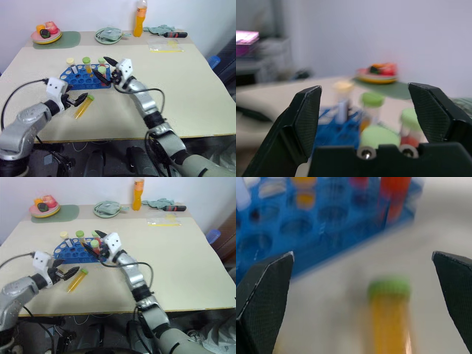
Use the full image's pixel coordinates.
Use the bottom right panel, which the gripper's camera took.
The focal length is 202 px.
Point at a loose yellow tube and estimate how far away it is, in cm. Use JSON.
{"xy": [390, 322], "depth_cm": 14.2}
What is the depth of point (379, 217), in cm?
20.1
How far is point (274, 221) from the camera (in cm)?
17.5
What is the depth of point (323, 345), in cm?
14.9
